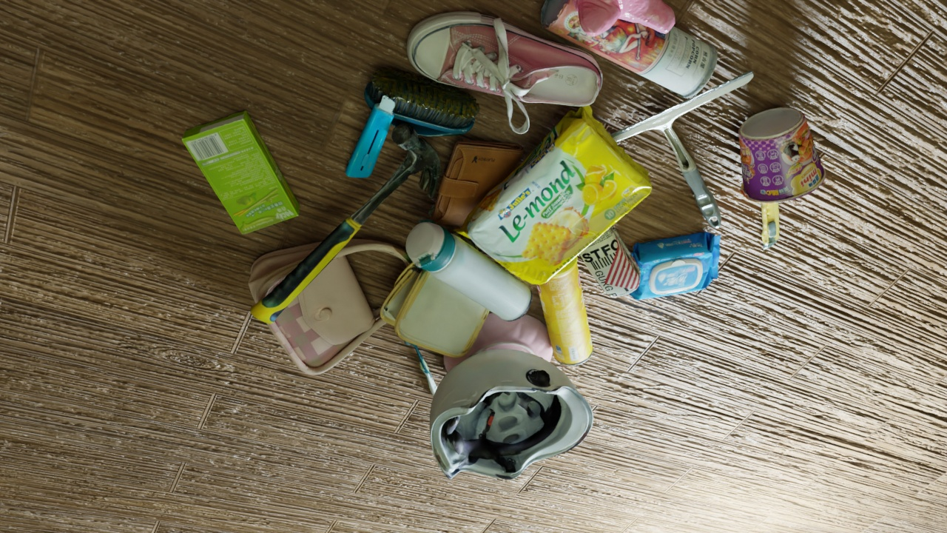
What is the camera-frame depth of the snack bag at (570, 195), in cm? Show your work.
Edge pixels: (489, 257), (617, 144)
Real size across the line of sight ≈ 23.2 cm
Apparent size = √((617 − 489)² + (257 − 144)²) = 171 px
Focal length ≈ 680 px
Depth = focal length × real size / apparent size = 680 × 23.2 / 171 = 92.3 cm
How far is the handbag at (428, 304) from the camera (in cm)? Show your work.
Edge pixels: (391, 290), (473, 343)
Real size across the line of sight ≈ 14.8 cm
Apparent size = √((473 − 391)² + (343 − 290)²) = 98 px
Depth = focal length × real size / apparent size = 680 × 14.8 / 98 = 102.7 cm
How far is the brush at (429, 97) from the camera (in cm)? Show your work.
Edge pixels: (366, 86), (474, 123)
Real size across the line of sight ≈ 14.4 cm
Apparent size = √((474 − 366)² + (123 − 86)²) = 114 px
Depth = focal length × real size / apparent size = 680 × 14.4 / 114 = 85.9 cm
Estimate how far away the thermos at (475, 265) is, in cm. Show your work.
Edge pixels: (409, 232), (529, 307)
Real size across the line of sight ≈ 20.1 cm
Apparent size = √((529 − 409)² + (307 − 232)²) = 142 px
Depth = focal length × real size / apparent size = 680 × 20.1 / 142 = 96.3 cm
